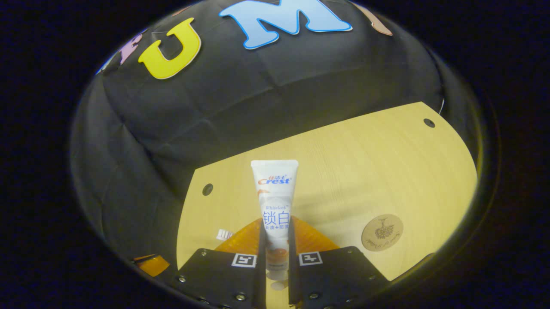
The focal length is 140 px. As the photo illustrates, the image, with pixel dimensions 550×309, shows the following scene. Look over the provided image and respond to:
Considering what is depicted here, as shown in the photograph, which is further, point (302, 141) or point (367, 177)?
point (302, 141)

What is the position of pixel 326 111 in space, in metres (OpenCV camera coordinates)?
(0.177, -0.182, 0.430)

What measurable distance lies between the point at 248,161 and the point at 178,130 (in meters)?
0.351

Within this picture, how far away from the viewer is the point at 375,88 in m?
0.337

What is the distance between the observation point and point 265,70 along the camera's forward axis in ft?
1.096

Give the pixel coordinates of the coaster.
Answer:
(382, 232)

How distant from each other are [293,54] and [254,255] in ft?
1.556

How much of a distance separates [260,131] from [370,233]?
0.483 metres

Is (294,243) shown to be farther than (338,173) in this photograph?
No

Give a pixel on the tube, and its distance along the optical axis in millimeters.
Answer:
[275,197], 117 millimeters

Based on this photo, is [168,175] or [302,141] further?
[168,175]

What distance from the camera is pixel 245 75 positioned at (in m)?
0.343

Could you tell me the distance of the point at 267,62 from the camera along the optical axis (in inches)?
12.36

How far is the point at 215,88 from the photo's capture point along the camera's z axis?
36.6 cm

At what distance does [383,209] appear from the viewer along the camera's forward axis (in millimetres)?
198

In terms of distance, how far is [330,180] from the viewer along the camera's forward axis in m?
0.305

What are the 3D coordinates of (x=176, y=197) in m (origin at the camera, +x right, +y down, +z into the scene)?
(-0.567, 0.257, 0.612)

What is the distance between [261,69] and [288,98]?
13.6cm

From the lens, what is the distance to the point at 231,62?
1.007 ft
